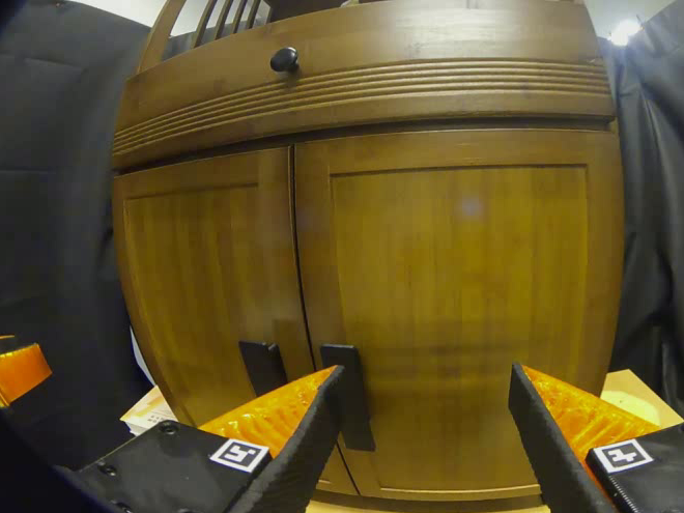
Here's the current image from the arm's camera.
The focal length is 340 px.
Verify: the spot at (260,94) has smaller depth from the camera than the spot at (626,303).
A. Yes
B. No
=> A.
Distance of the brown wooden shoe cabinet at (388,89) from the lens?
A. 1261 mm
B. 719 mm
C. 234 mm
D. 410 mm
=> C.
From the camera, how far is the round dark knob at (284,59)?
A. 435 mm
B. 775 mm
C. 137 mm
D. 244 mm
=> D.
At what distance from the camera does the spot at (476,18) appear?
A. 136 mm
B. 62 mm
C. 92 mm
D. 201 mm
=> D.
Q: distance between the brown wooden shoe cabinet at (388,89) and the round dark knob at (284,59)?
A. 103 mm
B. 36 mm
C. 61 mm
=> A.
Tell me which of the spot at (460,118) and the spot at (424,330) is more distant from the lens.
A. the spot at (424,330)
B. the spot at (460,118)
=> A.
How far off is the spot at (494,324) from whoever took this picture?
A. 64 mm
B. 482 mm
C. 246 mm
D. 126 mm
=> C.
